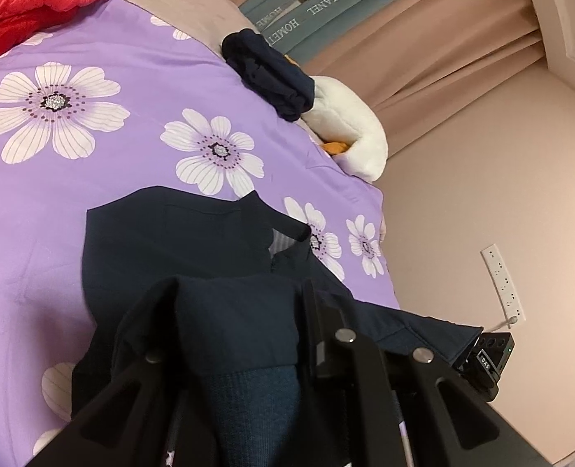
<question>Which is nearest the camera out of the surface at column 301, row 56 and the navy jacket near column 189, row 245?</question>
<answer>the navy jacket near column 189, row 245</answer>
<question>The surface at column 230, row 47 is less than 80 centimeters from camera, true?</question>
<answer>yes</answer>
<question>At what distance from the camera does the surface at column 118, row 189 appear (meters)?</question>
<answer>0.277 meters</answer>
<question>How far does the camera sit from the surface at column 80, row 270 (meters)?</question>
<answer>0.198 meters</answer>
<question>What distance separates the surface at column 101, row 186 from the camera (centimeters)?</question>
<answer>25.7 centimeters</answer>
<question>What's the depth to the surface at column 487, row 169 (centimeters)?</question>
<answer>110.6 centimeters</answer>
